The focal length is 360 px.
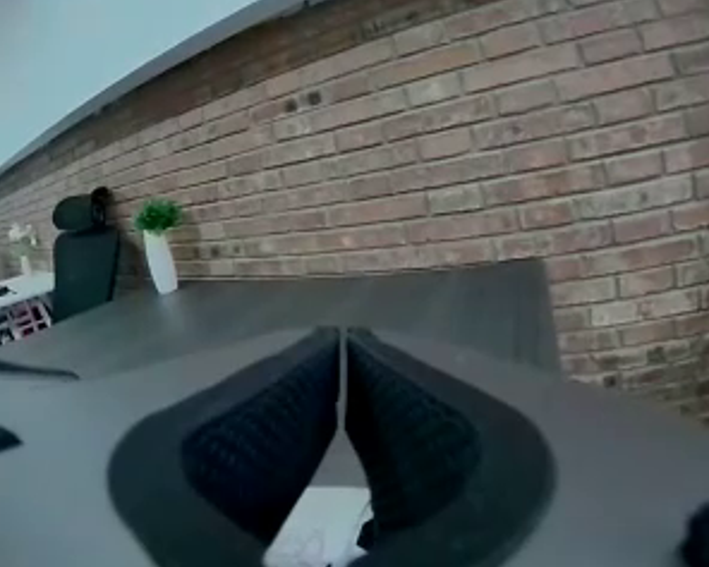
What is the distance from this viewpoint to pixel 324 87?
0.76 m

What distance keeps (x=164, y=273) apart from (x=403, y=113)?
2.830 feet

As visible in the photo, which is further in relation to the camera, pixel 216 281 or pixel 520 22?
pixel 216 281

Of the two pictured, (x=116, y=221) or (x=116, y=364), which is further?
(x=116, y=221)

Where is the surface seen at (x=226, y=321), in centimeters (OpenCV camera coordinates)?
(-27.7, 9.3, 79.9)

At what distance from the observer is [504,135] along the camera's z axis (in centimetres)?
65.3

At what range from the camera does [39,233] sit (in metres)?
1.79

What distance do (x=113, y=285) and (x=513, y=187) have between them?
131.3 centimetres

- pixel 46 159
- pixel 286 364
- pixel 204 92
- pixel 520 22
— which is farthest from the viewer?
pixel 46 159

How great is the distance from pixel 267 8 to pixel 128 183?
910mm

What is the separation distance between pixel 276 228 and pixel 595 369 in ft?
2.80

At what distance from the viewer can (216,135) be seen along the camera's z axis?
94.0cm

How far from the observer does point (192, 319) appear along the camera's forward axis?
33.32 inches

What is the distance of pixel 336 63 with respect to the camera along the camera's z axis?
72.1 centimetres

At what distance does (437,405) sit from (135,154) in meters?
1.41

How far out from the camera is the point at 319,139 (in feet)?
2.68

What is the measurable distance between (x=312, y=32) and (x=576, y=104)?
617 millimetres

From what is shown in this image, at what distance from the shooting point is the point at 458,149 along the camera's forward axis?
701mm

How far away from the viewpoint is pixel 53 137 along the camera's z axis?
50.44 inches

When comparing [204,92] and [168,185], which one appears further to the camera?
[168,185]

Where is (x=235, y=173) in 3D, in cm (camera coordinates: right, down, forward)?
(-33.9, -29.7, 96.1)

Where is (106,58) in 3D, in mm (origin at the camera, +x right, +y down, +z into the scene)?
(-823, -667, 864)

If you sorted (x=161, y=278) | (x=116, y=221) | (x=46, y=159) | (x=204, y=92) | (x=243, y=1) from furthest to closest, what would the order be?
(x=46, y=159)
(x=116, y=221)
(x=161, y=278)
(x=204, y=92)
(x=243, y=1)
